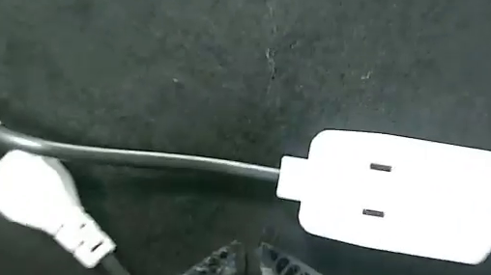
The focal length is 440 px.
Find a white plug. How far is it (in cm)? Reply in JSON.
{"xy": [30, 187], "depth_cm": 12.7}
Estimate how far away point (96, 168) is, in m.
0.14
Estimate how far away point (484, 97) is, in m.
0.13
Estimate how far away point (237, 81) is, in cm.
13.5
